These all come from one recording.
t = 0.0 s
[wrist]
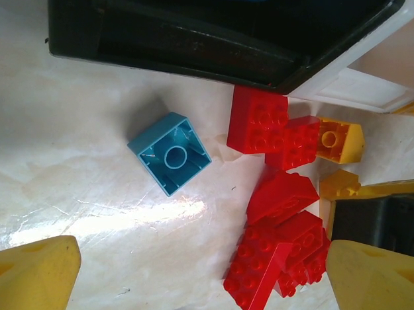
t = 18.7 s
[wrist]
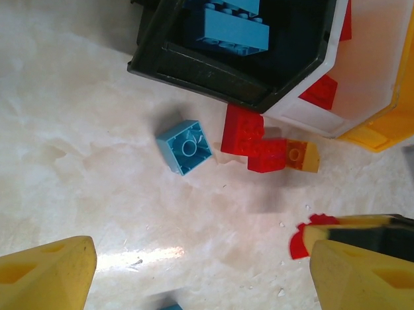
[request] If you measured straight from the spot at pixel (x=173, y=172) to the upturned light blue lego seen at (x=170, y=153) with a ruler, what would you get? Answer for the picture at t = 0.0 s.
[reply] 0.4 inches
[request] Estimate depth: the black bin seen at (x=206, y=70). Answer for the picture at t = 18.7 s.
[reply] 7.0 inches
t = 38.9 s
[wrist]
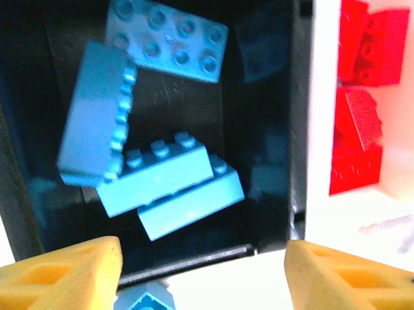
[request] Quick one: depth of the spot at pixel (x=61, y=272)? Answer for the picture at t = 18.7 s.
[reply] 2.8 inches
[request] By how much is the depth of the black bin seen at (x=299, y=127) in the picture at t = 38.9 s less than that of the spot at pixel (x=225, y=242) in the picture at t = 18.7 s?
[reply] 6.2 inches
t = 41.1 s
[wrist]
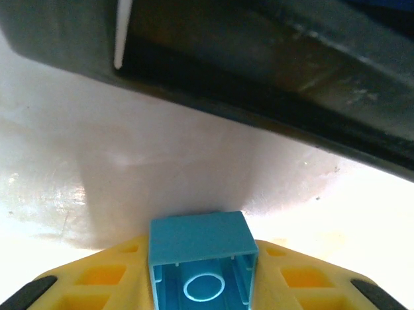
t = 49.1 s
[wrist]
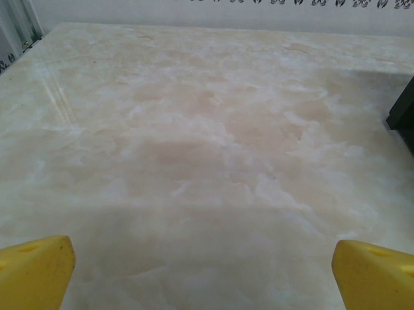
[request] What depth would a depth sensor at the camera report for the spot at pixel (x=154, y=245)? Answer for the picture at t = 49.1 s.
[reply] 6.5 inches
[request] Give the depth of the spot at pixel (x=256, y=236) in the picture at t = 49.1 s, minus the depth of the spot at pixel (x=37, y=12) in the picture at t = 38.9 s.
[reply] 1.8 inches
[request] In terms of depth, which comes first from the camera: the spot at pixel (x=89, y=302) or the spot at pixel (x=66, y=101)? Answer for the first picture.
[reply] the spot at pixel (x=66, y=101)
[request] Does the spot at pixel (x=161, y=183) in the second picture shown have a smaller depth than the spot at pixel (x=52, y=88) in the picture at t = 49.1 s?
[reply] yes
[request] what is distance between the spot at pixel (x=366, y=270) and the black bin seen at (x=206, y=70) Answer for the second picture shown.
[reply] 5.7 inches
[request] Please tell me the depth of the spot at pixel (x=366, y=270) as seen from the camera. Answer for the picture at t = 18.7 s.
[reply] 2.7 inches
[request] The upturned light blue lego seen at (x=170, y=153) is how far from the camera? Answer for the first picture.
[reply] 5.5 inches
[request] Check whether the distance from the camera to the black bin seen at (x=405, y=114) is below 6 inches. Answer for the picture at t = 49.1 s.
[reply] no
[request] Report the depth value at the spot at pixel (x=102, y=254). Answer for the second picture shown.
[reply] 7.7 inches
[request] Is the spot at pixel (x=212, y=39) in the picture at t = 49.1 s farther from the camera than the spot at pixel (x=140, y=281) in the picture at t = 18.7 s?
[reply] yes
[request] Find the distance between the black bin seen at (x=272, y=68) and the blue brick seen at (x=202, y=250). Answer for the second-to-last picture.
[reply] 2.2 inches
